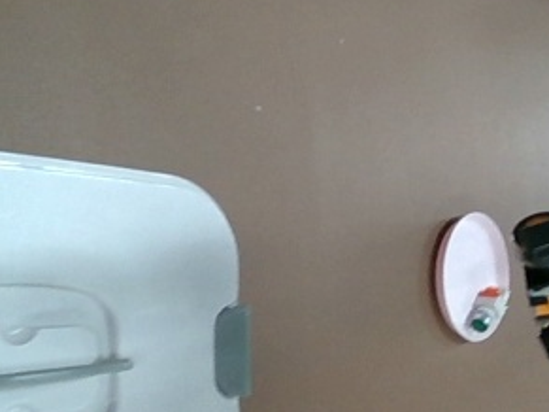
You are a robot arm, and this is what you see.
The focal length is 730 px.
Question: Work out which of the surface at 532,76 and the surface at 189,240 is closer to the camera.
Answer: the surface at 189,240

Question: Checking: how far is the surface at 474,246 from my camera right now?
Answer: ~40.4 inches

Question: How far is the surface at 519,67 from me, looking through this camera?
Answer: ~46.0 inches

Question: Is the gap between the camera and the surface at 223,171 smaller than 10 inches? Yes or no?
Answer: no

Question: How far off is the surface at 468,184 from whoever took this picture?
Answer: ~40.8 inches

Question: how far is it the surface at 189,240 to the surface at 223,171
Answer: ~8.9 inches

Question: Work out how far the surface at 131,172 is from the camera's viewpoint.
Answer: ~18.7 inches

Question: Using depth, how far is the surface at 131,172 from the surface at 519,67?
Answer: ~34.4 inches

